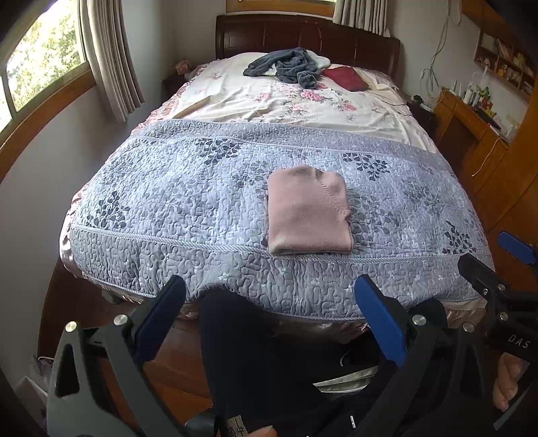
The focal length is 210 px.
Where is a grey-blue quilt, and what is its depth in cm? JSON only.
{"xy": [175, 202], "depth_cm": 55.8}
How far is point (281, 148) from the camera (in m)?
0.79
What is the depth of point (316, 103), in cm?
104.8
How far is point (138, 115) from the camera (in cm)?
135.1
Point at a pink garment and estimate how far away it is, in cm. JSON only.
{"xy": [308, 212], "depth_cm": 50.6}
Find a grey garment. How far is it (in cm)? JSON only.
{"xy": [289, 67], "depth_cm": 118.0}
